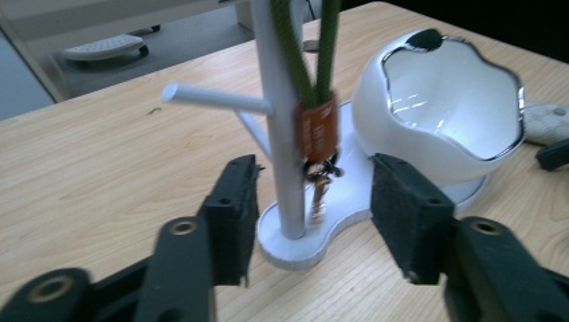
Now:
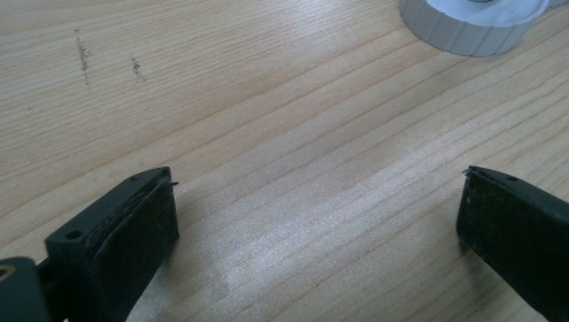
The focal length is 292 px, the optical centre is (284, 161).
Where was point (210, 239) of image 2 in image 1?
out of view
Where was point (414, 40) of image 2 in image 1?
[262, 261]
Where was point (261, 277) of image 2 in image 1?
out of view
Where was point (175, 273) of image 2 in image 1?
out of view
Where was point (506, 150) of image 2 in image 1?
out of view
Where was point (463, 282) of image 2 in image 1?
out of view
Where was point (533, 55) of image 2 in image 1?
[330, 265]
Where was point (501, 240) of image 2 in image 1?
on the gripper
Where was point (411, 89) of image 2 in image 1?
[255, 300]
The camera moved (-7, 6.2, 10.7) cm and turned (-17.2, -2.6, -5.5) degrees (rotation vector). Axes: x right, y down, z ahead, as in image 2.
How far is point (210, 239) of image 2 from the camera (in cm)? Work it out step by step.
Match in image 1: out of view, so can't triangulate
Estimated depth: about 9.5 cm
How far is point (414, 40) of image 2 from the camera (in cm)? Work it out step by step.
Match in image 1: (262, 261)
Lens distortion: small
With the camera's turn undone = (262, 261) rotated by (17.2, 2.6, 5.5) degrees = (271, 168)
Disparity in x = 271 - 414 = -143 px
Pixels from centre = 271 - 284 = -13 px
Depth = (focal length * move right - pixels from centre * move ahead) / disparity = (292 * (-7) - (-13) * 10.7) / (-143) = (-2044 - (-139.1)) / (-143) = -1904.9 / (-143) = 13.3 cm
